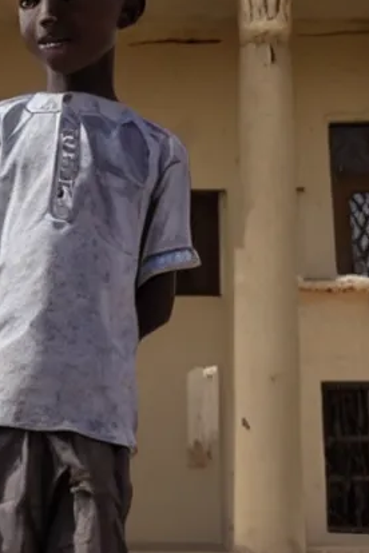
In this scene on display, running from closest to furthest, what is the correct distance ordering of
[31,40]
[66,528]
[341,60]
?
[66,528]
[31,40]
[341,60]

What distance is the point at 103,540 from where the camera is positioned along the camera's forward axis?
225 centimetres

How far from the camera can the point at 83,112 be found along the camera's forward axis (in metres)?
2.65

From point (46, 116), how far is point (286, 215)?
25.1 ft

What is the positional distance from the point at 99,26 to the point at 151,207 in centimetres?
48

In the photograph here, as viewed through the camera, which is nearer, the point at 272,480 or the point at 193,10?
the point at 272,480

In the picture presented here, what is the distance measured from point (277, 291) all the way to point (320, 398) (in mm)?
2399

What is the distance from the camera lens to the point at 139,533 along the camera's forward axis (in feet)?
41.7

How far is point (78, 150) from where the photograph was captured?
8.48ft

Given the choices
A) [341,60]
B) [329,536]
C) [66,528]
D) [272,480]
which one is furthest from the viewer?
[341,60]

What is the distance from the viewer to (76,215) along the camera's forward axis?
2.49 meters

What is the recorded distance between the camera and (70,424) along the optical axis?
234 cm

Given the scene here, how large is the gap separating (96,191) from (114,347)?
0.38 metres

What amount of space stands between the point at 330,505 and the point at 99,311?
31.9 feet

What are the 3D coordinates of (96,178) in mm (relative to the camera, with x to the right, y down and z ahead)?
(-211, -237, 2550)

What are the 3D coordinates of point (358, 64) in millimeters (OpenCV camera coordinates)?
(2287, -2777, 13697)

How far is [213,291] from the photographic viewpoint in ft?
44.1

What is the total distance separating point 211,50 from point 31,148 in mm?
11618

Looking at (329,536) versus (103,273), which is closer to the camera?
(103,273)

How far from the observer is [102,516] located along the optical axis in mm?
2271

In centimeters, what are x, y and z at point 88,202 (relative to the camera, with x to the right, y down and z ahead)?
(-23, -18, 252)

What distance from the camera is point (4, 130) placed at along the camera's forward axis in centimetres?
265

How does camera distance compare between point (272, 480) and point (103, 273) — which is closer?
point (103, 273)
